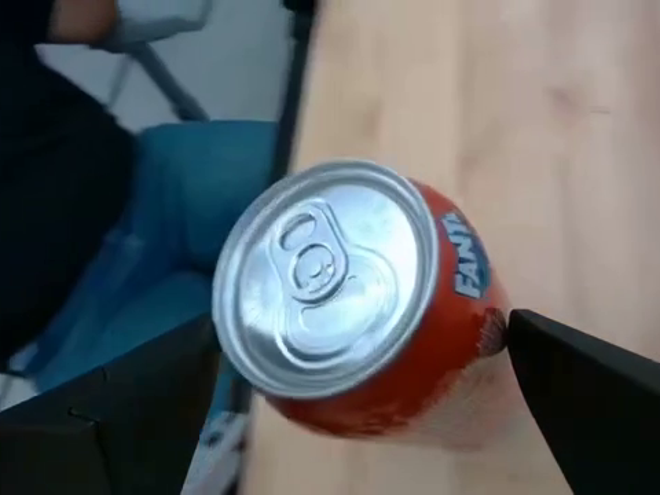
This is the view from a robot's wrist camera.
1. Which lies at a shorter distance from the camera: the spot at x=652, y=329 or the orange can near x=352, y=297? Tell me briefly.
The orange can near x=352, y=297 is in front.
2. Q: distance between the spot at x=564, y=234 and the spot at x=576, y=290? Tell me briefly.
My estimate is 2.5 centimetres.
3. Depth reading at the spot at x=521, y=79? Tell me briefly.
Maybe 23.0 centimetres.
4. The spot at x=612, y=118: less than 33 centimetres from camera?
Yes
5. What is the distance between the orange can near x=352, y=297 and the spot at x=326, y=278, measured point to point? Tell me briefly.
Around 0.7 centimetres.
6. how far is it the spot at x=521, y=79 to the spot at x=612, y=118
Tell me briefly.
5.1 centimetres
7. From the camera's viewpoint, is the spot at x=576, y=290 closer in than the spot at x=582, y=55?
Yes
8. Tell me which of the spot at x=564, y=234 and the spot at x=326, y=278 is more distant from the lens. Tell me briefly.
The farther one is the spot at x=564, y=234.
